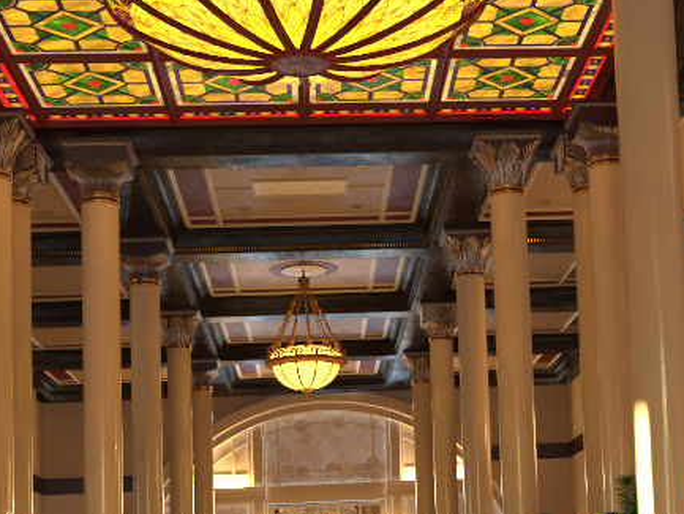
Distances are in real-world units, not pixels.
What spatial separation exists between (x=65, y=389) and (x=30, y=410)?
15853mm

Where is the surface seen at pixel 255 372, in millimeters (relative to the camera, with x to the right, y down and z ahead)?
(-1724, 2363, 28193)

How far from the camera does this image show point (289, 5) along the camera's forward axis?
34.0 feet

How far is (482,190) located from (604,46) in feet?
11.0

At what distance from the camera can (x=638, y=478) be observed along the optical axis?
7461mm

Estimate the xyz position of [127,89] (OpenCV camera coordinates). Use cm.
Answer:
(-196, -149, 1313)

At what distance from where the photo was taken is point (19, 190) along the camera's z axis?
13.5m

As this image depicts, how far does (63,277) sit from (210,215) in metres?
3.69

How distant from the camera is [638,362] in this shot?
7.57 m

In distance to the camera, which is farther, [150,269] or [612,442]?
[150,269]

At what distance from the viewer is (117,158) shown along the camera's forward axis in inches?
531

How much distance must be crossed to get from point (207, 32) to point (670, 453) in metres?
5.20

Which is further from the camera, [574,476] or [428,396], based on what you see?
[574,476]

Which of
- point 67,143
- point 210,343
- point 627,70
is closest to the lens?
point 627,70

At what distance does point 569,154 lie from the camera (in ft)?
44.5

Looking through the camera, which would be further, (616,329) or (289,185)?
(289,185)

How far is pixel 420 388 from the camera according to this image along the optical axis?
2478 cm

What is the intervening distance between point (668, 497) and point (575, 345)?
59.5ft

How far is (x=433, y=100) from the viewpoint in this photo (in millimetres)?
13462

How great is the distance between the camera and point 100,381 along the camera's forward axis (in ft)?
42.9

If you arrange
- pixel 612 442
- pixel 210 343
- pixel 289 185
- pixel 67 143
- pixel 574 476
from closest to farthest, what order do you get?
pixel 612 442 < pixel 67 143 < pixel 289 185 < pixel 210 343 < pixel 574 476

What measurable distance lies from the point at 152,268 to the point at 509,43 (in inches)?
245

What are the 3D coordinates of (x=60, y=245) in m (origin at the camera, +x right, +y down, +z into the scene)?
(-3.49, -0.10, 17.71)
